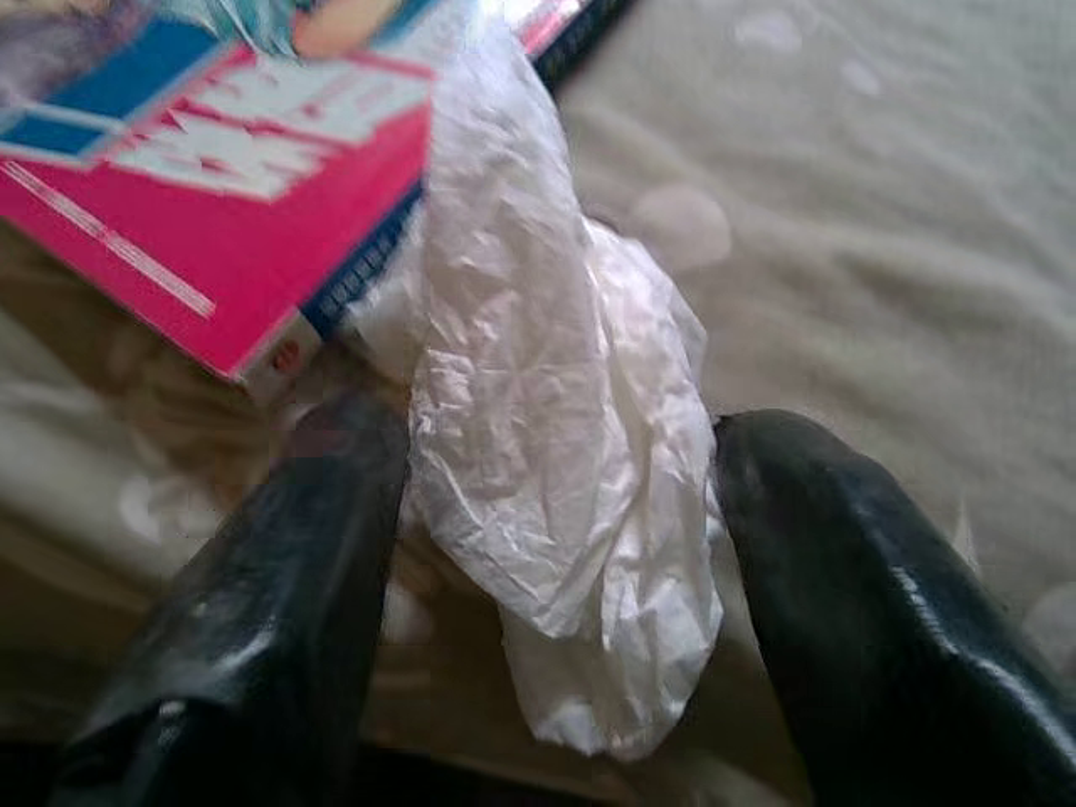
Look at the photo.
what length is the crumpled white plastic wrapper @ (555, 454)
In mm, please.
100 millimeters.
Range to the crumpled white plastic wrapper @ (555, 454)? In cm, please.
9.5 centimeters.
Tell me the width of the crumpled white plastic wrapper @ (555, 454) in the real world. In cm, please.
4.7 centimeters.
